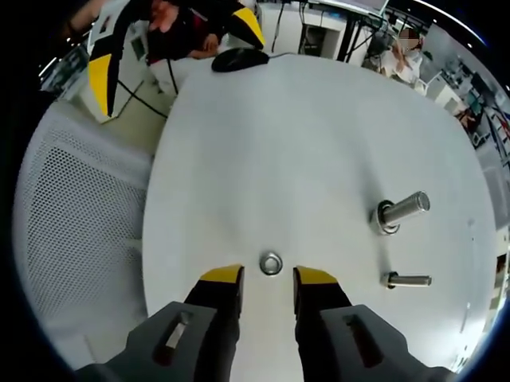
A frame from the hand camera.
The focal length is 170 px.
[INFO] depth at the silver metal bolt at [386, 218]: 5.0 in.
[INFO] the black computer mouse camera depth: 8.9 in.
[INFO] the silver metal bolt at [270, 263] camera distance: 5.3 in.
